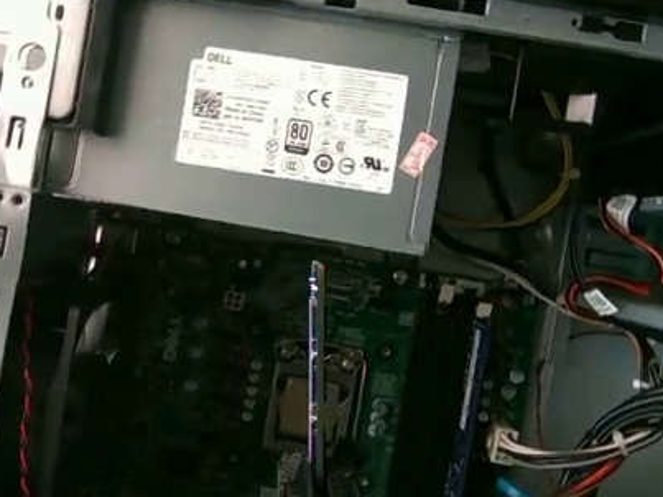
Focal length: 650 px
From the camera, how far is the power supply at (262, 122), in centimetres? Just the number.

23.0

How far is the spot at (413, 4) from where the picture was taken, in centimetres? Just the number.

22.6

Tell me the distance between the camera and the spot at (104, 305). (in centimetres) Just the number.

28.2

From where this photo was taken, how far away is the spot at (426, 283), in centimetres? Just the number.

37.1

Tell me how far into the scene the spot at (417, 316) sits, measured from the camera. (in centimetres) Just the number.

37.4

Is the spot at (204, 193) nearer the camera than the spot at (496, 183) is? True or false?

true

